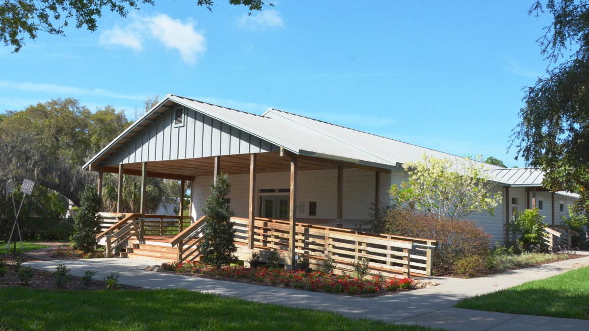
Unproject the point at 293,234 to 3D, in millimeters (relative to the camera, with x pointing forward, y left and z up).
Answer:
(13867, 20, -1853)

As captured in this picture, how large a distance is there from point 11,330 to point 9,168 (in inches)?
862

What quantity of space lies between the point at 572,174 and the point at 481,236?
2.88m

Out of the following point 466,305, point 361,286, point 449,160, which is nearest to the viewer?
point 466,305

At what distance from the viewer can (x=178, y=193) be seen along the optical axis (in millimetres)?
46375

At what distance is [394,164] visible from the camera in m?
16.6

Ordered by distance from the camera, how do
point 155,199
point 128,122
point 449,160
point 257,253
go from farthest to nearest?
point 128,122
point 155,199
point 449,160
point 257,253

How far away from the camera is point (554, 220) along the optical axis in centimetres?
2967

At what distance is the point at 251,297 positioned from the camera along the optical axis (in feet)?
31.0

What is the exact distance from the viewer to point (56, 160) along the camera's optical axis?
33.7 meters

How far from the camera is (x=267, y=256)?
14.2 meters

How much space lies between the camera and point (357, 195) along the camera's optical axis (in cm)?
1825

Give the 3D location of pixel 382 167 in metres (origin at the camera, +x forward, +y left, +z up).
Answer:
(15.95, -2.72, -0.06)

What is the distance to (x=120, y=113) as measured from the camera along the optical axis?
140 feet

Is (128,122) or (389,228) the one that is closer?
(389,228)

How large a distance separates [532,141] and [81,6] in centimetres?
1004

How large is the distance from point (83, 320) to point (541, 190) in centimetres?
2403

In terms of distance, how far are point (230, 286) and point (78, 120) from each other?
35.5 metres

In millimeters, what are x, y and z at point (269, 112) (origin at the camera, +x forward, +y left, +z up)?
(24000, 1157, 2474)

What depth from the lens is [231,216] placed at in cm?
1524

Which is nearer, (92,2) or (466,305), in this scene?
(466,305)

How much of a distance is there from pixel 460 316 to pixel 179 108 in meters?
12.1

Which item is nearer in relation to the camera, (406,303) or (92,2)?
(406,303)
